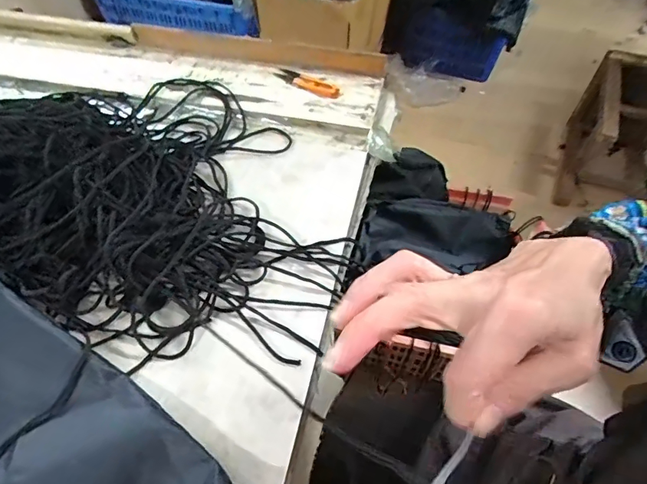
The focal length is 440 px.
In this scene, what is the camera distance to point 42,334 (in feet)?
1.273

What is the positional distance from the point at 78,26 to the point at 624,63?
1.496 m

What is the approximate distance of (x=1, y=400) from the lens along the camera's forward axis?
0.355 metres

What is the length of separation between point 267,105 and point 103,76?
245 mm

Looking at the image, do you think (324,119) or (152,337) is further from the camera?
(324,119)

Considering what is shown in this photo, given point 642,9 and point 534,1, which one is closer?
point 534,1

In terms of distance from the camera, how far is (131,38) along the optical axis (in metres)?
0.645

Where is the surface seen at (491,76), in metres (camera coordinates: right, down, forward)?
(0.694, -0.684, 1.828)

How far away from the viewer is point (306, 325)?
1.363 ft

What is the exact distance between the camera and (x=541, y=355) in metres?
0.214

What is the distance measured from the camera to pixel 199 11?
4.592 ft

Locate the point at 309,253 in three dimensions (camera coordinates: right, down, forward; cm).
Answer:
(-1.4, 1.2, 45.1)

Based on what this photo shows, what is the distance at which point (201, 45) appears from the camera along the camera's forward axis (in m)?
0.631

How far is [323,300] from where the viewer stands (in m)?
0.432

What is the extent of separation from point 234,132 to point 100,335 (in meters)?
0.292

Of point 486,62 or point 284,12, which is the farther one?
point 486,62

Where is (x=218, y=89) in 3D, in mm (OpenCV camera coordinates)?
(-139, -202, 589)

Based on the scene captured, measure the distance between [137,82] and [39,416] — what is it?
43.9 cm

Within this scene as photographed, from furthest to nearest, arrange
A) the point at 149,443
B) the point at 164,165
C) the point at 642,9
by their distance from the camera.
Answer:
the point at 642,9 > the point at 164,165 > the point at 149,443

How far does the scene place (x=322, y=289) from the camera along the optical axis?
1.418 feet

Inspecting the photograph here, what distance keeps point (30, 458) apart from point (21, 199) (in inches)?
9.39

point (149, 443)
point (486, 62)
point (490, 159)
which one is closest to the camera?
point (149, 443)

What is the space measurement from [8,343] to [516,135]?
1.544 meters
